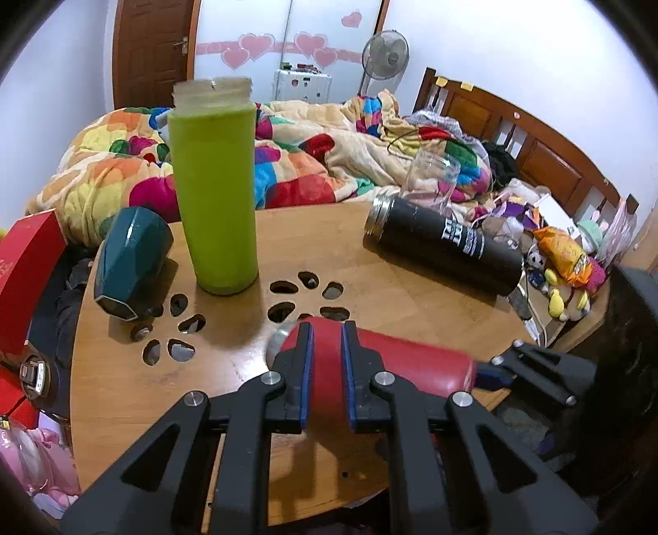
Prompt: What's the distance to pixel x=339, y=128 from the camera position? Use centimetres. A rough figure will do. Spell it out.
Response: eighty-six centimetres

Prompt: Which is further off, pixel x=229, y=273 or pixel x=407, y=313?
Response: pixel x=407, y=313

Prompt: Give me the range from the camera to pixel x=363, y=286. Use centimetres. A rough figure will do. Spell it out.
Response: twenty-six centimetres

Prompt: Which is nearer to us in this shot, pixel x=190, y=341 or pixel x=161, y=148?
Response: pixel x=190, y=341

Prompt: What's the depth to pixel x=487, y=339? Use centimetres. A rough figure will do. Spell it out.
Response: twenty-four centimetres

Prompt: Between pixel x=487, y=339 and pixel x=190, y=341, what's the distance? Use centimetres. A rough figure will do. Spell it out.
Response: thirty centimetres

